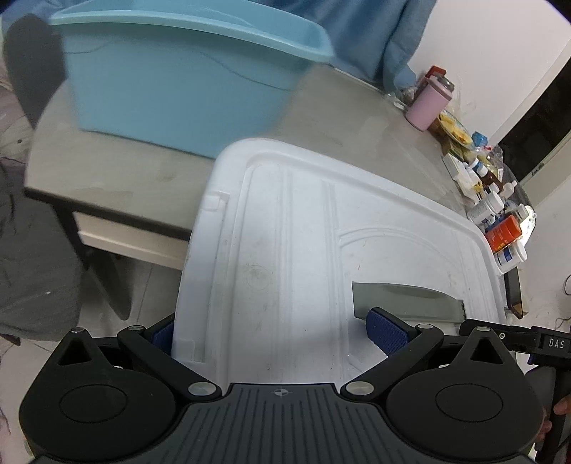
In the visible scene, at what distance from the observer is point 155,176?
0.856ft

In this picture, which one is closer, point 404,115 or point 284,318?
point 284,318

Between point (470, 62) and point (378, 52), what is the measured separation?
0.386 m

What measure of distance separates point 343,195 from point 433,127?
79.7cm

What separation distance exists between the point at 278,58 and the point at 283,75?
2.0 cm

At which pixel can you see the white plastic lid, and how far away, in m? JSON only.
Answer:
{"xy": [321, 257], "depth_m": 0.140}

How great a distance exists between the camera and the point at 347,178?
0.171m

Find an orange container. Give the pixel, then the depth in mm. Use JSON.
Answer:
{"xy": [503, 232], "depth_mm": 406}

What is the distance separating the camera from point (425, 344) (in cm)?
7.8

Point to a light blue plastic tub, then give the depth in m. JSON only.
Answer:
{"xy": [186, 79], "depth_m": 0.208}

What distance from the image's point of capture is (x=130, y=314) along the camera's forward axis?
803mm

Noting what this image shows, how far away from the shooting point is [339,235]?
0.152 meters

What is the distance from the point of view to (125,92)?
0.216m

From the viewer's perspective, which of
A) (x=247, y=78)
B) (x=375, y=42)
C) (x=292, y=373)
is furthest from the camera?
(x=375, y=42)

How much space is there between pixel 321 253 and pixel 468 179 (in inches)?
26.65

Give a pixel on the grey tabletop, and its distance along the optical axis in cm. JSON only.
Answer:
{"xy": [357, 118], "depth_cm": 52.5}

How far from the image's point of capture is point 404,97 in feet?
2.438

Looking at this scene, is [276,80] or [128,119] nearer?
[276,80]

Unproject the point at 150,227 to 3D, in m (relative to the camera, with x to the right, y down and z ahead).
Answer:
(-0.133, -0.021, 0.246)

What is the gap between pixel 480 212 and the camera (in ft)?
1.552

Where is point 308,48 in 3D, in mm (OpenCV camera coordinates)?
(22, -168, 176)

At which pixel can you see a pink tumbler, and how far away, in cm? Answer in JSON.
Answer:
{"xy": [428, 104], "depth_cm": 60.4}
